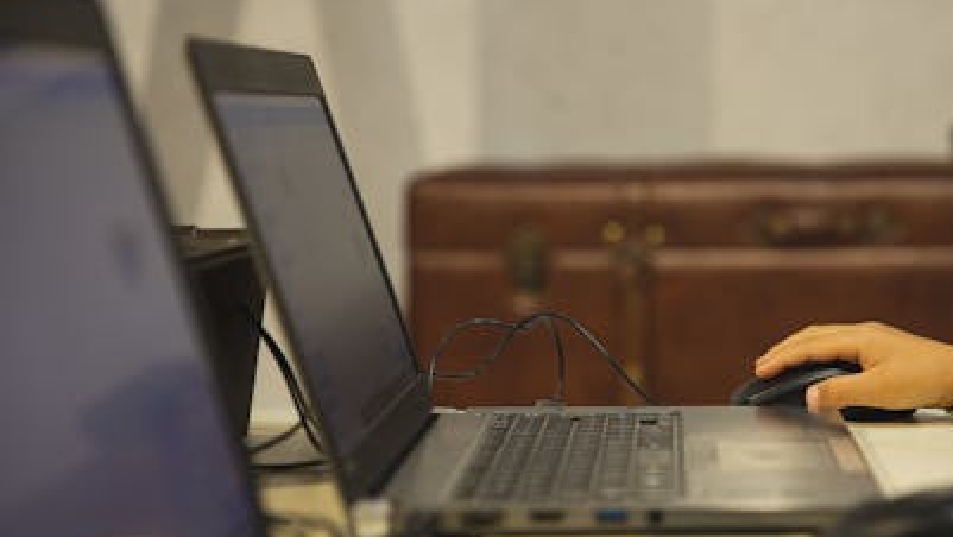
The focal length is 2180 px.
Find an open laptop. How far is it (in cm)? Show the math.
Pixel: (478, 440)
Endpoints: (188, 51), (816, 526)
Apparent size = sqrt((816 - 188)^2 + (526 - 51)^2) = 787 px
Actual size ≈ 37.3 cm
Depth = focal length * actual size / apparent size = 2180 * 37.3 / 787 = 103.3 cm
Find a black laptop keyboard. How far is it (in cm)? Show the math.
Pixel: (576, 457)
Endpoints: (466, 466), (678, 450)
Apparent size = sqrt((678 - 466)^2 + (466 - 450)^2) = 213 px
Actual size ≈ 10.4 cm
Depth = focal length * actual size / apparent size = 2180 * 10.4 / 213 = 106.4 cm
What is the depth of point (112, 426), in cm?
78.9
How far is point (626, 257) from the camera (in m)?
1.950
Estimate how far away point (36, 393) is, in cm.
75.0
